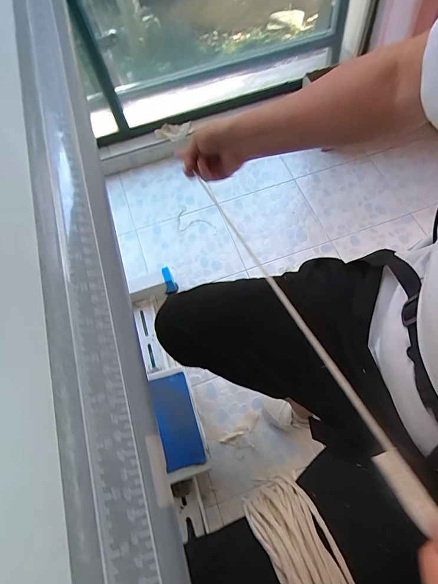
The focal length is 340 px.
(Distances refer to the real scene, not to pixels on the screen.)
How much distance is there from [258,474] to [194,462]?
0.157m

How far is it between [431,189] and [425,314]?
3.670 feet

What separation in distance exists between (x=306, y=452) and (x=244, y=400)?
204mm

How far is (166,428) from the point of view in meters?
0.803

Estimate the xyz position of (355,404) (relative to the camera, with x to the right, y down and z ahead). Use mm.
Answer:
(109, 91, 250)

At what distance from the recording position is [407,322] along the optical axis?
0.308 metres

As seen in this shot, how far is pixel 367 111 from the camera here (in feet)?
1.377

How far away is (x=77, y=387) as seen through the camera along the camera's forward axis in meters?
0.188

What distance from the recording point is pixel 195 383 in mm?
912

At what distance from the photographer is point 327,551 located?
0.846ft

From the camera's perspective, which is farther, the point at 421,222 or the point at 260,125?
the point at 421,222

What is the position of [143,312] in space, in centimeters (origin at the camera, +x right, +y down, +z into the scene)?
(-22.0, 7.0, 102.5)

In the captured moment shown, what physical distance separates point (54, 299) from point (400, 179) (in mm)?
1331

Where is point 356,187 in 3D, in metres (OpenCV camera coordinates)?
(0.509, -0.374, 1.236)

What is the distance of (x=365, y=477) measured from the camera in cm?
31.3

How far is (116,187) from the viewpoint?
131.5 cm

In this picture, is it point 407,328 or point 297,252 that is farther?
point 297,252

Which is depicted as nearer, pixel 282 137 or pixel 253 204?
pixel 282 137

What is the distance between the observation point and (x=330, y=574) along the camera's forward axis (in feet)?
0.808

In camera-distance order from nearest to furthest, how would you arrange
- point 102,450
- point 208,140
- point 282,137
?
point 102,450
point 282,137
point 208,140

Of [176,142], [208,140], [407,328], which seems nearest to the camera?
[407,328]

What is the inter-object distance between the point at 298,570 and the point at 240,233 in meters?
1.002

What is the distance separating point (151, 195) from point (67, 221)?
3.603 feet
